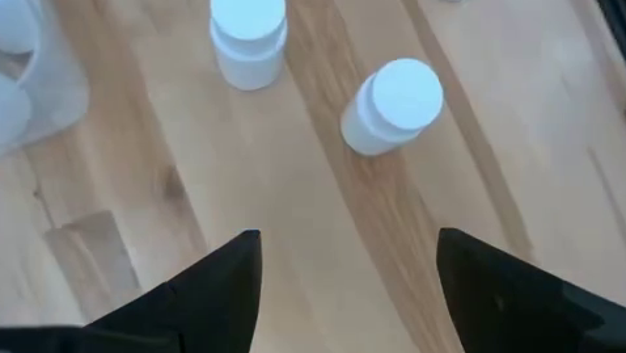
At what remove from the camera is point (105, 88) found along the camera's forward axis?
0.836ft

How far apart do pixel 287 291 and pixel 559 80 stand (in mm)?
236

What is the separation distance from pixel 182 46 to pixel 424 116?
0.514 ft

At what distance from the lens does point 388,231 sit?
266 millimetres

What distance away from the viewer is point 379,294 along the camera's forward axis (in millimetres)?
261

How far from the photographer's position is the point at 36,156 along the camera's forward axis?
245mm

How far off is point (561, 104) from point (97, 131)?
30.5cm

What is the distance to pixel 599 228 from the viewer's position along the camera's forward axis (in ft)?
0.935

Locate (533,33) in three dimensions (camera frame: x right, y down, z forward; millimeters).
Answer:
(156, -101, 296)

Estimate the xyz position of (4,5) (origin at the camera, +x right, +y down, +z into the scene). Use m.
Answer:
(-0.150, -0.083, 0.205)

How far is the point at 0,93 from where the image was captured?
21.2 centimetres

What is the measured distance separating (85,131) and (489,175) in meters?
0.254

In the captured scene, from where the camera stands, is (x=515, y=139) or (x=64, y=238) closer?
(x=64, y=238)

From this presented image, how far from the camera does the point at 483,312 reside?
0.268ft

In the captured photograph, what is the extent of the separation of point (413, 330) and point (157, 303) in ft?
0.736

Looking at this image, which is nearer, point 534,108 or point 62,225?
point 62,225

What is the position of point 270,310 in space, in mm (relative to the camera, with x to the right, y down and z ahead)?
(-25, 79, 252)

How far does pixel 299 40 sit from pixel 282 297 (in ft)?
0.529

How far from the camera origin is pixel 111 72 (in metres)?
0.257

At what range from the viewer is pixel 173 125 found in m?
0.257

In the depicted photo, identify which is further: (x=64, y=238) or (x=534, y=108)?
(x=534, y=108)
